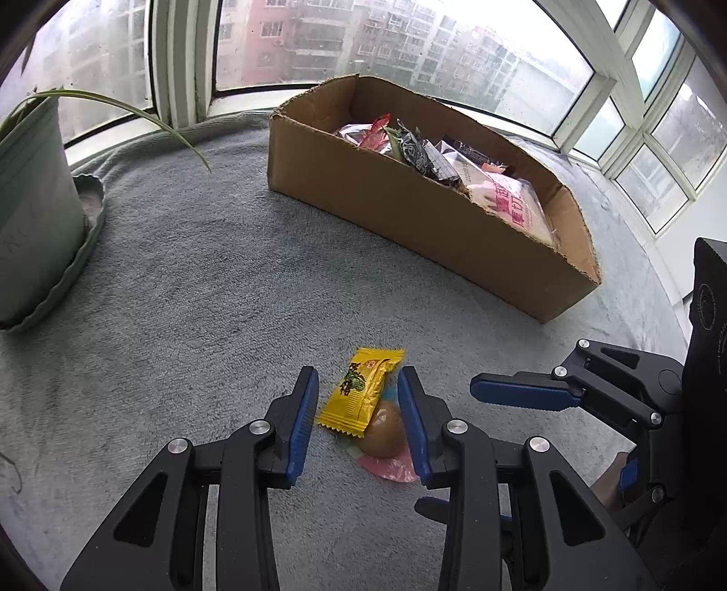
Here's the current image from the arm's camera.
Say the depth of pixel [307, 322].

roughly 14.6 cm

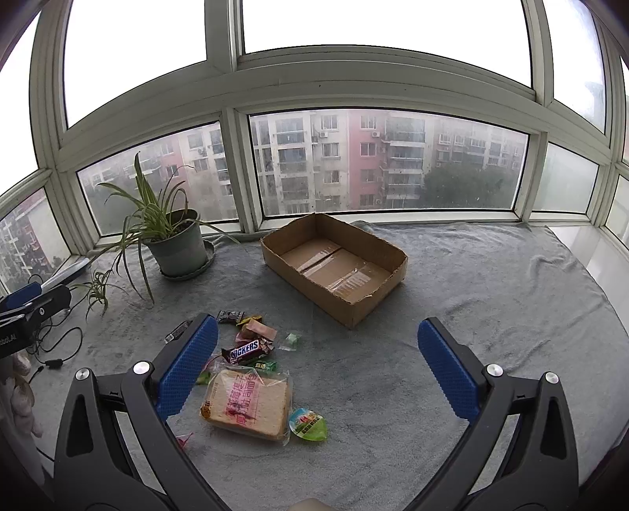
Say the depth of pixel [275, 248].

roughly 52.4 cm

